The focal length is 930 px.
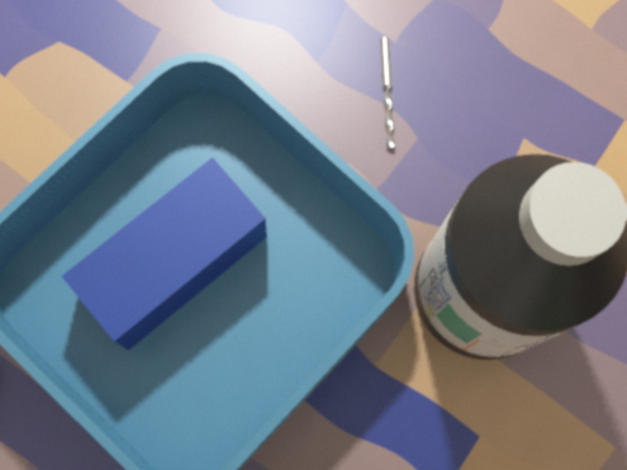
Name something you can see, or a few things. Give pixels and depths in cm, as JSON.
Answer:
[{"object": "bottle", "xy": [523, 256], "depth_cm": 29.9}, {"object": "tray", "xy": [233, 322], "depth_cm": 40.9}, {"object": "block", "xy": [167, 255], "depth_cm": 38.0}]

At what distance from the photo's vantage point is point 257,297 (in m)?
0.412

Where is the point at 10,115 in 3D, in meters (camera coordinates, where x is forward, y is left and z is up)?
(0.431, 0.140, 0.055)

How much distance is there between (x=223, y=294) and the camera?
41.1 cm

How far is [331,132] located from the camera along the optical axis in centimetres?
43.4

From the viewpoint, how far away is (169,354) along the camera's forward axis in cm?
40.5

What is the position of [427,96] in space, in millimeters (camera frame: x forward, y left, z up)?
(439, -54, 66)

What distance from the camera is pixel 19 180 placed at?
424 mm

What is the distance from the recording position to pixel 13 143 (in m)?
0.428

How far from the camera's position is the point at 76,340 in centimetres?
40.5

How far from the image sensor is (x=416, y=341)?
41.2 centimetres

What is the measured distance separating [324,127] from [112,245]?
4.58 inches
